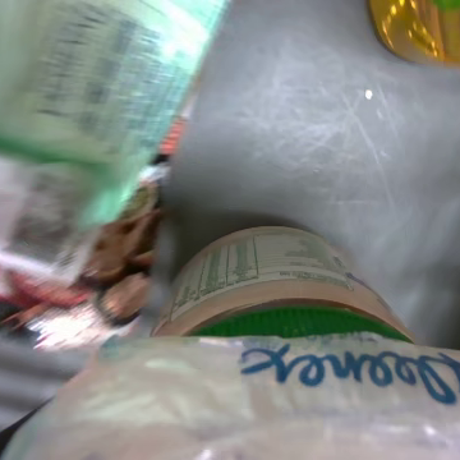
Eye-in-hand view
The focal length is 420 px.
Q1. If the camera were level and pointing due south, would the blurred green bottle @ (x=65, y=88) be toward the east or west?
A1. east

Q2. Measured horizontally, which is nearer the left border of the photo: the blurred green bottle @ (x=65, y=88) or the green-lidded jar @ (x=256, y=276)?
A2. the blurred green bottle

